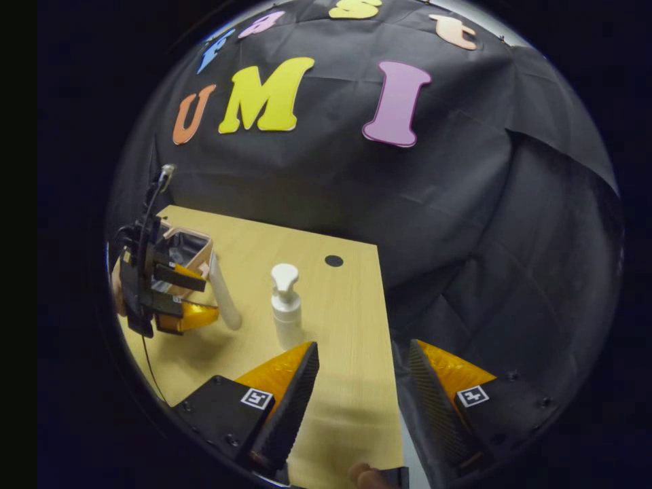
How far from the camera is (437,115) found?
0.53 m

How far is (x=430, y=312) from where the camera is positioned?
99.8 cm

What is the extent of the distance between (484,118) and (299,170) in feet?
2.22

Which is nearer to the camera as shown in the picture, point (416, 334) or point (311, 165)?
point (311, 165)

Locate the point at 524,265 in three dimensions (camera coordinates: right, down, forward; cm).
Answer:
(64.6, 5.9, 51.5)

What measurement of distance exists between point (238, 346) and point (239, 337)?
0.080 ft

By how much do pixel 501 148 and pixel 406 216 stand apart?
48.4 centimetres

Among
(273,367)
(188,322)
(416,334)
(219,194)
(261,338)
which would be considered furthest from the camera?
(416,334)

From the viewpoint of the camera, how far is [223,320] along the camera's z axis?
1.420 ft

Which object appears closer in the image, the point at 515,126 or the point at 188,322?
the point at 188,322

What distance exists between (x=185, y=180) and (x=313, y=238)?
24.79 inches

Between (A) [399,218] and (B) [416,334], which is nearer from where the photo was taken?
(A) [399,218]

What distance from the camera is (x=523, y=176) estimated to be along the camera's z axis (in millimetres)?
520

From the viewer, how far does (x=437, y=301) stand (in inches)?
38.29

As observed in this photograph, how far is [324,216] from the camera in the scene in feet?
2.58

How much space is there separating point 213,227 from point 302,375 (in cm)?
79.8

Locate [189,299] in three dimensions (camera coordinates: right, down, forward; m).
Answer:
(-0.345, 0.140, 0.459)

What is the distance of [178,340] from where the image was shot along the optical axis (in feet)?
1.17

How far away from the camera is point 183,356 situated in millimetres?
327

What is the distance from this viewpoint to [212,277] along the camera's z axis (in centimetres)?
33.5

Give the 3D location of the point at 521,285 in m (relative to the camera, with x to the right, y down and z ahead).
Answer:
(0.644, 0.139, 0.516)

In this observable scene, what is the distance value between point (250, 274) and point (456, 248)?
75.7 cm

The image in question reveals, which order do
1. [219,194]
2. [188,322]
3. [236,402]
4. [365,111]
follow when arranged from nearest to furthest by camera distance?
[236,402] < [188,322] < [365,111] < [219,194]
